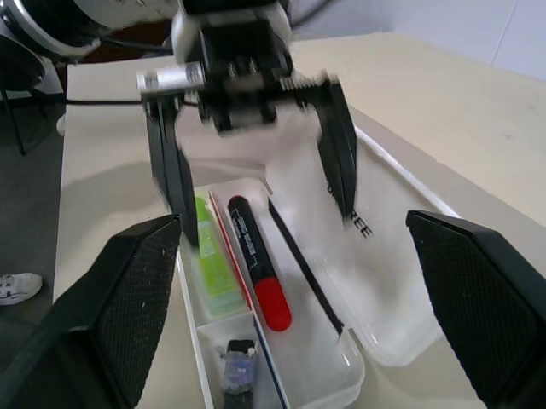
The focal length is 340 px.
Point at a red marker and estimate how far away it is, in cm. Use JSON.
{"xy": [268, 289], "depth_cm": 22.1}
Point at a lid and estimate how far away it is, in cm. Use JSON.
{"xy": [363, 262], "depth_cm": 20.6}
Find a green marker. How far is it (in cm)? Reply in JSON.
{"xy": [220, 294], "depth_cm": 21.8}
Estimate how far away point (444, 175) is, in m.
0.37
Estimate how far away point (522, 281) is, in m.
0.06
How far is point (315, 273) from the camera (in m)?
0.24
